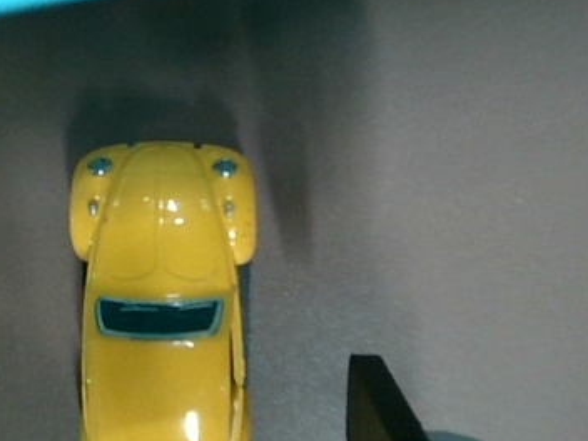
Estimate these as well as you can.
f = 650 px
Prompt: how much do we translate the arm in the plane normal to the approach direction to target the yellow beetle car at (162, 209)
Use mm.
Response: 2 to the right / 47 up

